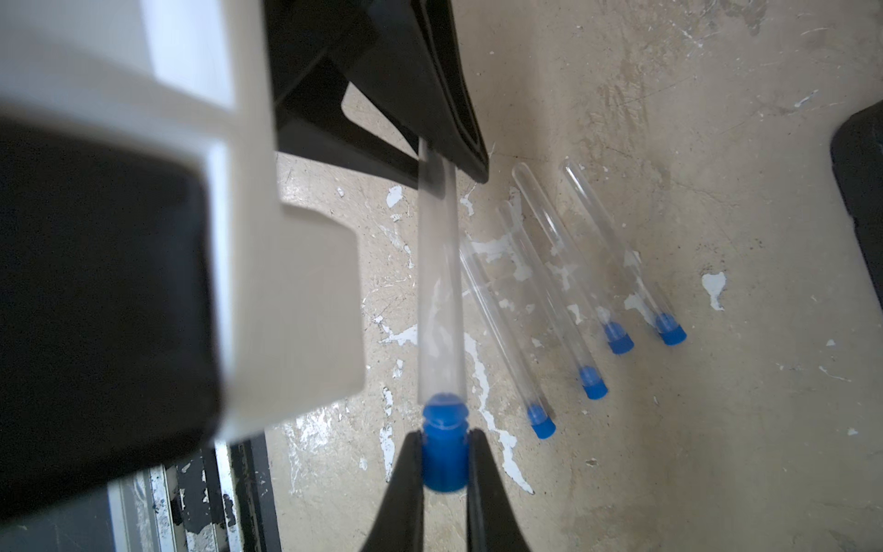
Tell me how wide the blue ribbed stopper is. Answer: 1.3 cm.
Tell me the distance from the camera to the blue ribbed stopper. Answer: 8.5 cm.
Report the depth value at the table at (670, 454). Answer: 25.2 cm.
